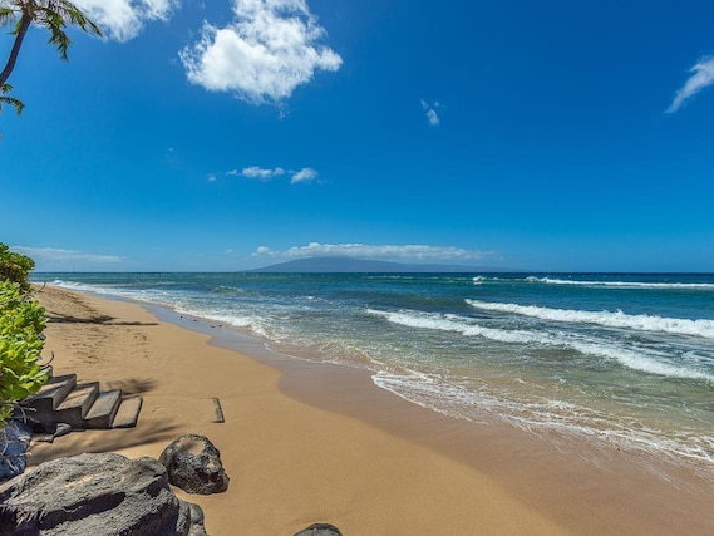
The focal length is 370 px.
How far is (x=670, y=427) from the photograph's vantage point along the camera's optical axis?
5.94 meters

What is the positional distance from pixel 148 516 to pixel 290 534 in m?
1.37

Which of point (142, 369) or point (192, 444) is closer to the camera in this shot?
point (192, 444)

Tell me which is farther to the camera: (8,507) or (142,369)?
(142,369)

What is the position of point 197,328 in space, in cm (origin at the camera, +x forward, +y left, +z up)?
(1595, 677, -259)

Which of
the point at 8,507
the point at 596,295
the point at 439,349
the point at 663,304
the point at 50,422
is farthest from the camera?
the point at 596,295

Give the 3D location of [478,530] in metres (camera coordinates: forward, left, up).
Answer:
(3.59, -1.20, -2.59)

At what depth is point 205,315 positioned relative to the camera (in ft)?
67.2

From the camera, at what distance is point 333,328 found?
620 inches

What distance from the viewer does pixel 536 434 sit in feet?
18.5

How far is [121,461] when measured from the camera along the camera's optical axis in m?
2.91

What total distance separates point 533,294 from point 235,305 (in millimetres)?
26346

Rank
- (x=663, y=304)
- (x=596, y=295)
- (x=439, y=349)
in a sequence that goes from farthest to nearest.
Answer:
(x=596, y=295)
(x=663, y=304)
(x=439, y=349)

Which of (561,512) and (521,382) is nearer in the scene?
(561,512)

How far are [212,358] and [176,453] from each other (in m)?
6.57

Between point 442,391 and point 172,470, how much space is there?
5246mm

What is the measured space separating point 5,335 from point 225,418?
4.03 metres

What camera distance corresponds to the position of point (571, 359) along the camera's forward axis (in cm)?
1032

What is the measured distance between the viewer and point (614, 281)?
64.0 metres

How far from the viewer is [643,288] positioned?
4341 cm

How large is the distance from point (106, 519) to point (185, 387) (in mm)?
5485

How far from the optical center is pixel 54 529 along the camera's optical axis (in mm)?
2403

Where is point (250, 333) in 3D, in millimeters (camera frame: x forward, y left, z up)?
(14897, 4245, -2629)
